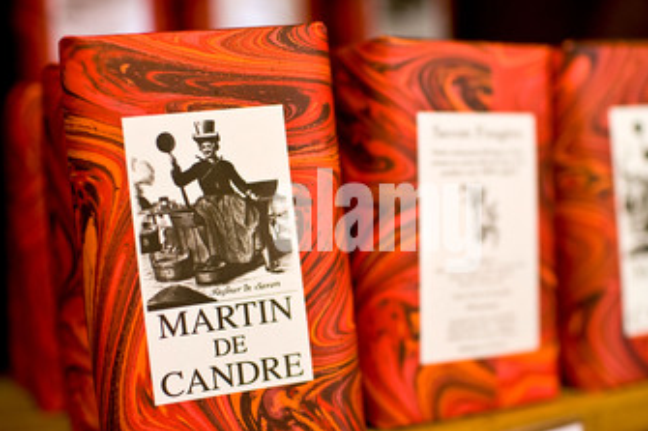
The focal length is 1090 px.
Operator: how wide the black and white illustration label near [217, 254] is? Reply in plain English.
Robot: About 1.4 in, judging by the image.
Operator: What's the distance from my viewpoint to the black and white illustration label near [217, 254]? Reply in plain English.
Robot: It's about 9.8 in away.
Operator: How long would the black and white illustration label near [217, 254] be if I held it up to a ruler? Reply in plain English.
Robot: It's 2.5 in long.
